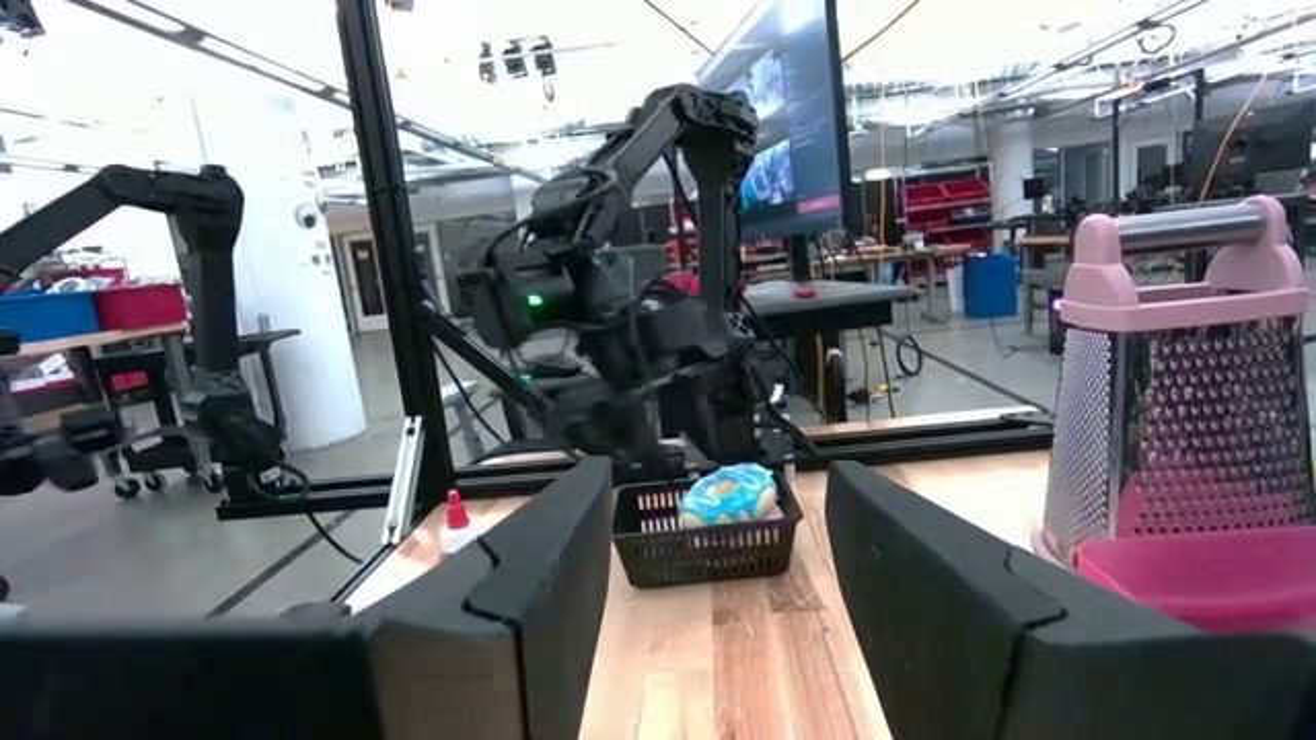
How far into the scene is the donut at x=733, y=494, counting from the camera? 54.5 cm
Along its longest axis, how long is the donut at x=733, y=494? 8.2 cm
